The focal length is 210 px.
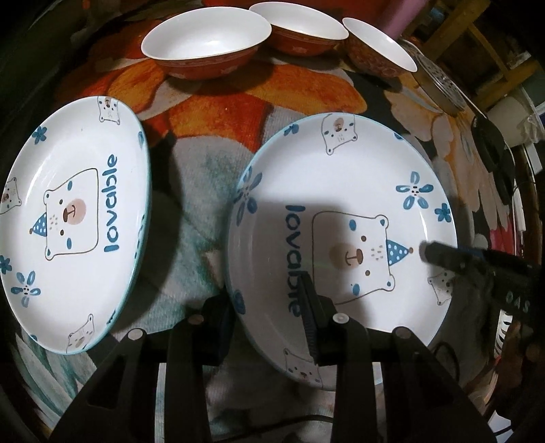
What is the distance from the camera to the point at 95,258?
10.3 cm

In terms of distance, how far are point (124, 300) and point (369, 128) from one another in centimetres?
18.8

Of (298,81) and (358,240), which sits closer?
(358,240)

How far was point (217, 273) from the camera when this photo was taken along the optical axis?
0.13 metres

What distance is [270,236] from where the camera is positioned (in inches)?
5.01

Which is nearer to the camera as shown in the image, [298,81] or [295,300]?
[295,300]

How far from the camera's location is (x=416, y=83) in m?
0.23

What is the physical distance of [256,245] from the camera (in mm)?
123

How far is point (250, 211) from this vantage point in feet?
0.40

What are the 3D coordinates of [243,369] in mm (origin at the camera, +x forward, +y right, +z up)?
(118, -19, -96)

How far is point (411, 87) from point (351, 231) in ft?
0.96

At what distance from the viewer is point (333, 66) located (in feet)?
0.61

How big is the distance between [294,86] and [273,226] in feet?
0.46

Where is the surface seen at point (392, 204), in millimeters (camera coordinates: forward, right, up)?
(152, 99, 18)

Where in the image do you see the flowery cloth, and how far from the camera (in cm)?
[211, 115], 14.5 cm

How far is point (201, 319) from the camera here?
76mm

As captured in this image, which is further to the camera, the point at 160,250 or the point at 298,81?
the point at 298,81

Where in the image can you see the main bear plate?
[340, 211]

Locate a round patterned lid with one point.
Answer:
(439, 85)

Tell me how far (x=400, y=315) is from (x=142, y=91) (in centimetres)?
29.6
